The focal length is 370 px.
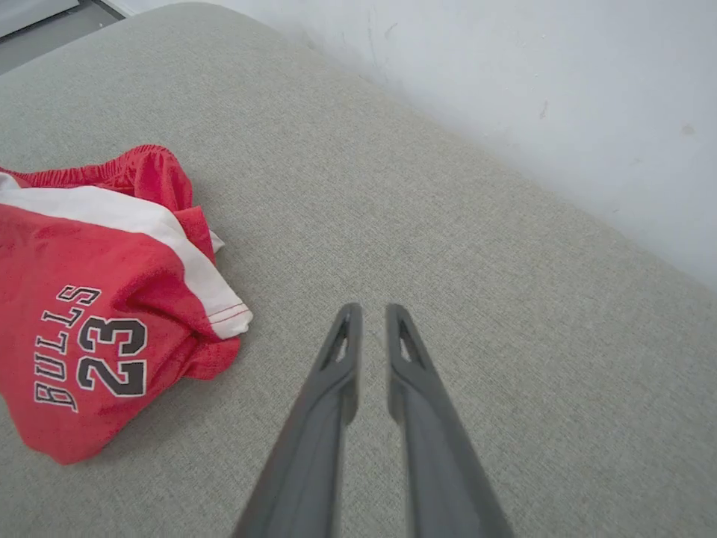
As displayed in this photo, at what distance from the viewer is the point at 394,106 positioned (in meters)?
0.389

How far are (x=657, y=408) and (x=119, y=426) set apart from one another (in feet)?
0.998

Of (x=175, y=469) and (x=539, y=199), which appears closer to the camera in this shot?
(x=175, y=469)

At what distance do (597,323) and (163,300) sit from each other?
10.70 inches

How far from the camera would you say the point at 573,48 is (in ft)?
1.045

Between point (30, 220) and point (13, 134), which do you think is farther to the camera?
point (13, 134)

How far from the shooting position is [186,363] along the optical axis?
0.200 meters

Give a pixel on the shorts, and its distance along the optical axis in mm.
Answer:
[72, 300], 184 mm

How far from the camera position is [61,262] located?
204 millimetres

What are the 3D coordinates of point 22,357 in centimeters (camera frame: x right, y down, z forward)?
(-17.1, 4.5, 18.8)

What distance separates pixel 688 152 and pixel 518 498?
0.326 meters

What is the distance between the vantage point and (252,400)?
0.215 meters

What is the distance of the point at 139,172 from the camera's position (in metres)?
0.264

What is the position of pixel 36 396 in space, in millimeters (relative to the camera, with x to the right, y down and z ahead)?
(-158, 62, 181)

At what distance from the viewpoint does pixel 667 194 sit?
0.337 metres

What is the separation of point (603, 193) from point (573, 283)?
189 millimetres

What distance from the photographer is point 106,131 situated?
1.137 ft

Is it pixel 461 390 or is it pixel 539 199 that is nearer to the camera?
pixel 461 390
